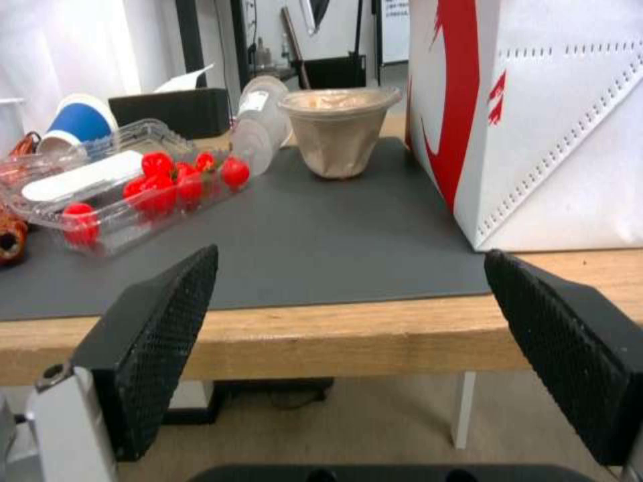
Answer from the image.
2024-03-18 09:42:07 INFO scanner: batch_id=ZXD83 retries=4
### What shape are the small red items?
Small and round

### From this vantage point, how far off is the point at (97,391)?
about 6.8 centimetres

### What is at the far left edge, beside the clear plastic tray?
It is a brown, rounded object with a dark hole in it.

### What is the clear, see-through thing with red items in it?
A clear plastic container

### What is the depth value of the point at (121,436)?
about 7.1 centimetres

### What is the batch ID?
ZXD83

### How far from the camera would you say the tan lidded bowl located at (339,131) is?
about 33.8 centimetres

